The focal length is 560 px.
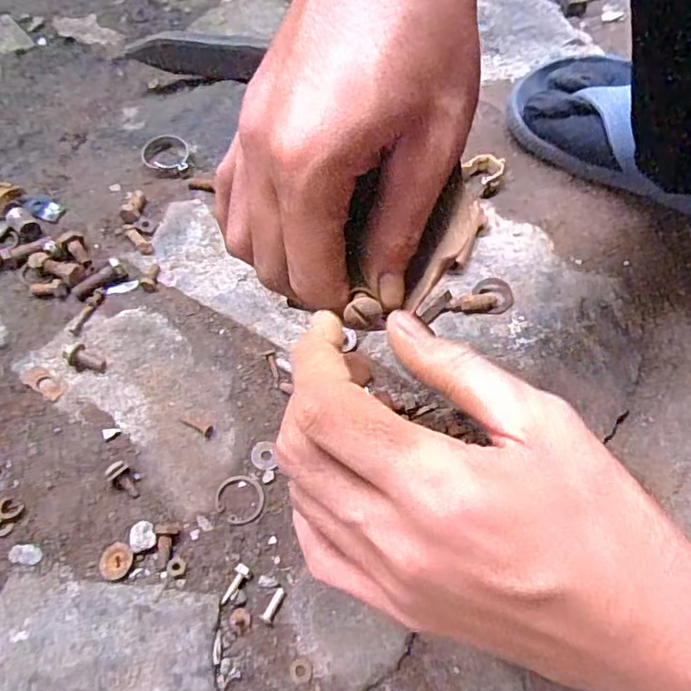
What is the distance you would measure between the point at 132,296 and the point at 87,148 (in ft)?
0.540

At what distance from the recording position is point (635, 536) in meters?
0.147

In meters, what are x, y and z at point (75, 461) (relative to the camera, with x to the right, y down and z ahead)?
(-0.165, 0.071, 0.343)

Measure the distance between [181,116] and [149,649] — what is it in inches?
15.83

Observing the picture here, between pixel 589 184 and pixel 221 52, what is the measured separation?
328 millimetres

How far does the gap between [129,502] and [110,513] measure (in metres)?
0.011

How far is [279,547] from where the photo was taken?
32.3cm

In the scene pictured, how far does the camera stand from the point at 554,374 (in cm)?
35.5

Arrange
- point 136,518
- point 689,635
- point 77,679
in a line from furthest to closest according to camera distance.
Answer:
point 136,518 > point 77,679 > point 689,635

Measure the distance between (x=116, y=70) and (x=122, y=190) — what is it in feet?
0.520

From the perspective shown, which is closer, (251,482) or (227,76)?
(251,482)

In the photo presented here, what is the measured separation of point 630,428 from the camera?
35.5 cm

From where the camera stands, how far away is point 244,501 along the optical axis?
1.098ft

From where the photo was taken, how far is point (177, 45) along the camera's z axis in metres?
0.476

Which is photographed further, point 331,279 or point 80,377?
point 80,377

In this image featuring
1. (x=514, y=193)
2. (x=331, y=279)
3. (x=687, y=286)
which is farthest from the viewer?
(x=514, y=193)

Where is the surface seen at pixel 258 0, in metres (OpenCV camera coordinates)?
(-0.088, -0.350, 0.571)

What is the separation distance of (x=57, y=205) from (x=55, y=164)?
0.049 metres

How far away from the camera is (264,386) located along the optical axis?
0.374 metres

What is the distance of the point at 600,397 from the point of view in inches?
13.84

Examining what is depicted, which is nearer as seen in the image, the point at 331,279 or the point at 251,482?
the point at 331,279

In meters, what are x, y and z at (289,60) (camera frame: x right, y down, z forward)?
(-0.016, -0.084, 0.165)

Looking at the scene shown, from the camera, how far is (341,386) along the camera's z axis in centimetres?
15.4
